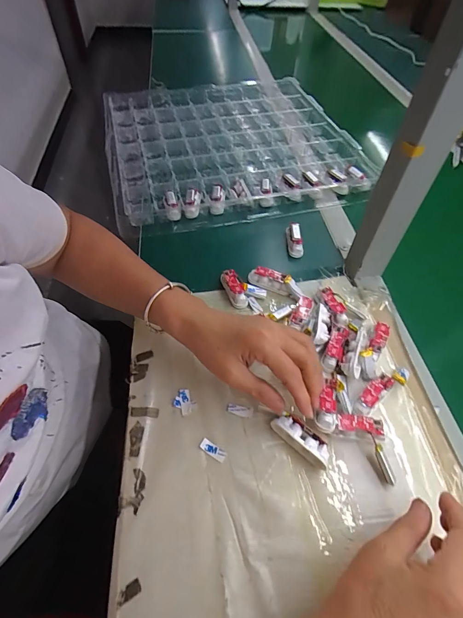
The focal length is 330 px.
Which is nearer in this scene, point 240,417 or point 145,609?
point 145,609

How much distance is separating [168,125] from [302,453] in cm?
68.4

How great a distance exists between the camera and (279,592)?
0.262 m

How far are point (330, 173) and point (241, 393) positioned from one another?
444 mm

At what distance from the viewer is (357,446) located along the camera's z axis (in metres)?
0.333

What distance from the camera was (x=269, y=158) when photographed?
653mm

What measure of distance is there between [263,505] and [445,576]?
141 mm

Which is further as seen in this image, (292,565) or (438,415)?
(438,415)

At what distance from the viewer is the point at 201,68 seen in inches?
46.67

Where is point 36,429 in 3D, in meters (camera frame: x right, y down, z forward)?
(-0.183, 0.113, 0.310)

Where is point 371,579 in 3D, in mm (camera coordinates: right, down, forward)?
(91, 176, 215)

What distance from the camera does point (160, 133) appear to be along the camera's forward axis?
686mm

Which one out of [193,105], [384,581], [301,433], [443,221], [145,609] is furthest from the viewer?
[193,105]

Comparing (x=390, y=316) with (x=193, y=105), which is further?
(x=193, y=105)

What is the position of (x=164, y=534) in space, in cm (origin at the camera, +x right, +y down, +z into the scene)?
(-5.7, 19.4, 28.3)

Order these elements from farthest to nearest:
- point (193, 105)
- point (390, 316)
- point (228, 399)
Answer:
1. point (193, 105)
2. point (390, 316)
3. point (228, 399)

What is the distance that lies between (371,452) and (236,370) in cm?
16.2

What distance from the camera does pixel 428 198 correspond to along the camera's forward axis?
0.683 metres

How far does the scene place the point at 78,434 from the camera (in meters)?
0.419

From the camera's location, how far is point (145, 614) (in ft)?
0.829

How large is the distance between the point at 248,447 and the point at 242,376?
8.0 centimetres

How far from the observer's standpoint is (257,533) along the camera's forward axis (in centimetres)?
28.5

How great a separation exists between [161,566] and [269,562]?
0.291 ft
